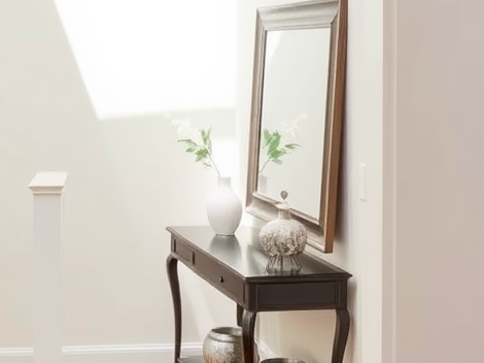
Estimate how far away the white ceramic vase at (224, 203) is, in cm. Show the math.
Edge pixels: (224, 176), (224, 237)
True span ≈ 26.8 cm
Span in pixels = 237 − 176 = 61 px
Focal length ≈ 1110 px
Depth = focal length × true span ÷ span in pixels = 1110 × 26.8 ÷ 61 = 487.7 cm
